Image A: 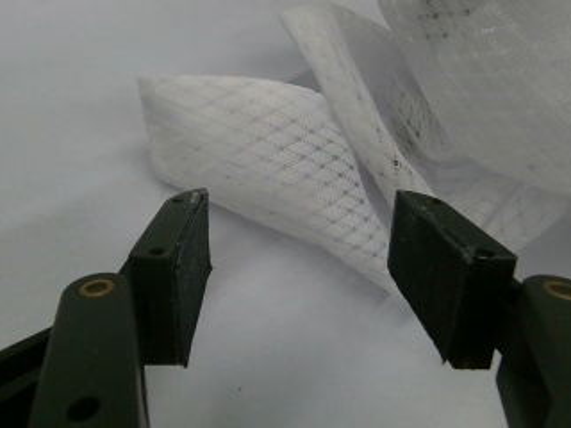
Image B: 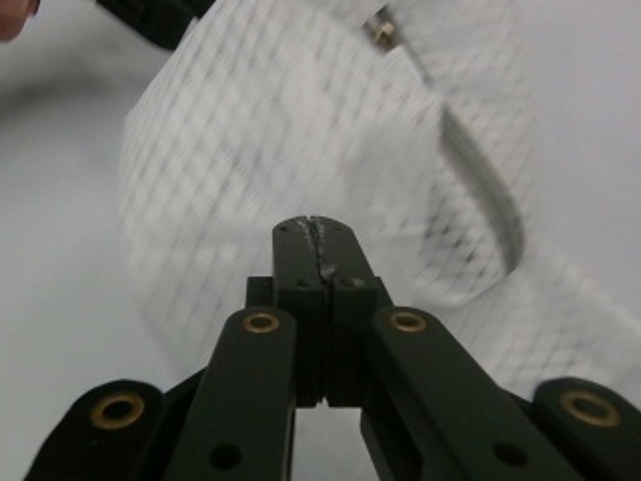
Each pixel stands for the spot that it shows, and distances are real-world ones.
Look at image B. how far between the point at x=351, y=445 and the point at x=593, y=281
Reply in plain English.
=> 11.0 centimetres or so.
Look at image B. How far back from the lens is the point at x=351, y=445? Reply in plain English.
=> 15.7 centimetres from the camera.
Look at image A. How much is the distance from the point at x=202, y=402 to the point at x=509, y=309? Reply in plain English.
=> Estimated: 9.2 centimetres.
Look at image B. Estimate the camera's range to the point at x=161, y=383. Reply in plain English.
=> Depth: 17.9 centimetres.
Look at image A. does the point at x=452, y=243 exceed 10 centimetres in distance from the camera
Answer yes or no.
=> No.
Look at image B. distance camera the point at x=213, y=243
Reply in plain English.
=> Roughly 15.8 centimetres.
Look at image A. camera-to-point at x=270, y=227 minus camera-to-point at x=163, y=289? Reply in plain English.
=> The point at x=270, y=227 sits 8.2 centimetres further back.
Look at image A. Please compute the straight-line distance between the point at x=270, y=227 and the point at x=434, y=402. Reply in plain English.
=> They're about 9.4 centimetres apart.
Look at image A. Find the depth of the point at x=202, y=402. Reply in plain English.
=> Roughly 12.0 centimetres.
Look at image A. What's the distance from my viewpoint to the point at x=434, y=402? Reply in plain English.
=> Depth: 15.4 centimetres.
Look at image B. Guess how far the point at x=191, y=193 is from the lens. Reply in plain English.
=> Around 16.2 centimetres.
